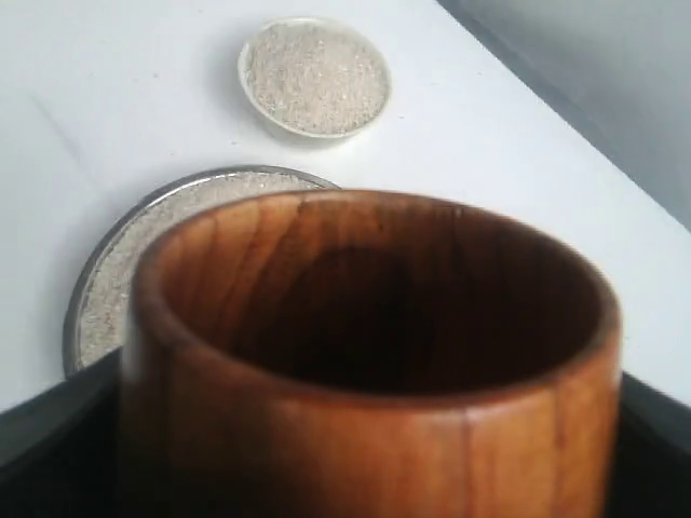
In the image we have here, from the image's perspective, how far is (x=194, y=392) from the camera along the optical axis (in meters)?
0.063

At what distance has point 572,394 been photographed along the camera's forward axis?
0.217ft

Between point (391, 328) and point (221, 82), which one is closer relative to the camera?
point (391, 328)

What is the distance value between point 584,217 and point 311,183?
0.861 feet

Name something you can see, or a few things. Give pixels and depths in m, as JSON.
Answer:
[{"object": "bowl", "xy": [246, 87], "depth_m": 0.418}, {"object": "plate", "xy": [108, 250], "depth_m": 0.359}, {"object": "cup", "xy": [368, 420], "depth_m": 0.057}]

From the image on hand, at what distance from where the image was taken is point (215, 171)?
0.399 meters

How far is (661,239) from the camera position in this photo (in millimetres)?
500

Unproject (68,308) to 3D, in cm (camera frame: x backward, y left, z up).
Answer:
(-35.1, 18.0, -4.6)

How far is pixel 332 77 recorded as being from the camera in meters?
0.446

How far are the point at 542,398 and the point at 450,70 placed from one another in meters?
0.527

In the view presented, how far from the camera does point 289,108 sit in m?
0.424

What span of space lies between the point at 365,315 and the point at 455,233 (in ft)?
0.095

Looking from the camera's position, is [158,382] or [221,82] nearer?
[158,382]

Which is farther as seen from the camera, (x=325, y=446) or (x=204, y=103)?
(x=204, y=103)

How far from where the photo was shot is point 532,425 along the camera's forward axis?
62 mm

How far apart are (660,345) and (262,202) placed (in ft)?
1.452

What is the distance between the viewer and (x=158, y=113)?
45.1 cm

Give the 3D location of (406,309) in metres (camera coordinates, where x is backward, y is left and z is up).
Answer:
(-0.124, -0.014, -0.017)
